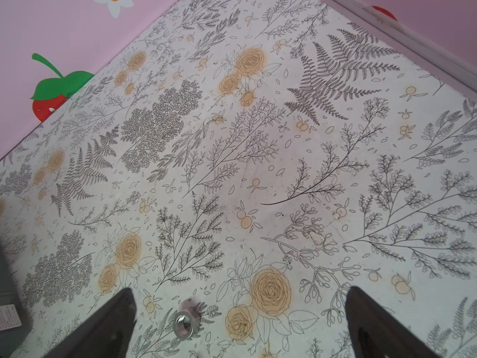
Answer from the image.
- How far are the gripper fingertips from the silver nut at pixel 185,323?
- Around 16.4 cm
